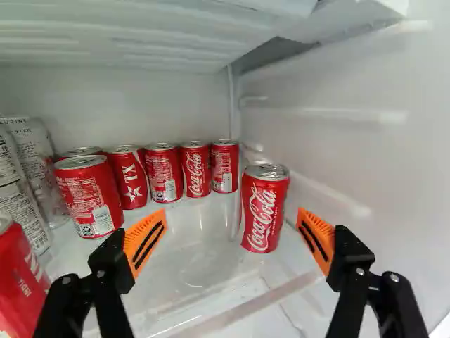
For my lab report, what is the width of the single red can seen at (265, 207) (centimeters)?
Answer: 4.4 cm
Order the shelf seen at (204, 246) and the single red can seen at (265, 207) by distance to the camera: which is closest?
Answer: the single red can
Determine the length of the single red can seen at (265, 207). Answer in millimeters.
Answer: 106 mm
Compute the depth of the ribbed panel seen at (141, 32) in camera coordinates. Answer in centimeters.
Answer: 13.7 cm
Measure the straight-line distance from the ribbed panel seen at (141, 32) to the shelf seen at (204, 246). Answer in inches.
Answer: 15.5 in
